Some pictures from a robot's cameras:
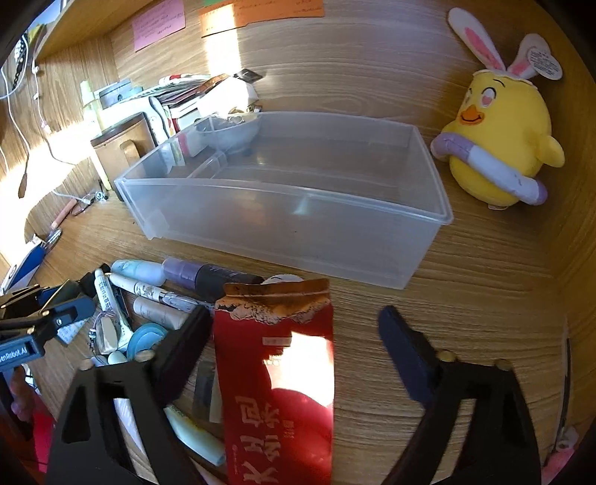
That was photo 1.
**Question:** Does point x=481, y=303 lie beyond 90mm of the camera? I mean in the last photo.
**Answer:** yep

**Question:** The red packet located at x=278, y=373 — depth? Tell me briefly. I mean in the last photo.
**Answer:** Roughly 89mm from the viewpoint.

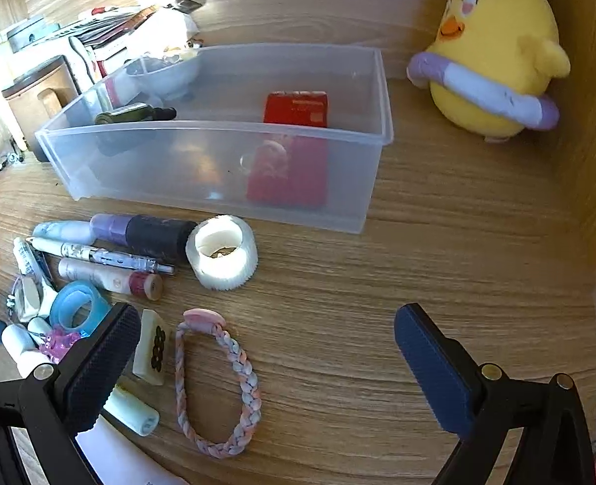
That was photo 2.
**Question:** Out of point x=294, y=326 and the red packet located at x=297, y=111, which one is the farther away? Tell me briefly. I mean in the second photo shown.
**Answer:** That's the red packet located at x=297, y=111.

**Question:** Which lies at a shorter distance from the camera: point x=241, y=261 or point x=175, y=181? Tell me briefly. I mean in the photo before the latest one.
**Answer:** It's point x=175, y=181.

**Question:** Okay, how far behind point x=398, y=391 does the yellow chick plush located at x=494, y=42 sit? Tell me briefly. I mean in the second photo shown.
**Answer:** Around 39mm deeper.

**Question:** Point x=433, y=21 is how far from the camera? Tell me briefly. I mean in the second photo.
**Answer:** Looks like 274mm.

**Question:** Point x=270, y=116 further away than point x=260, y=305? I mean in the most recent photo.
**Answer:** yep

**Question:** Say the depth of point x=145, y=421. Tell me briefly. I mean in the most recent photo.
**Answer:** 108mm.

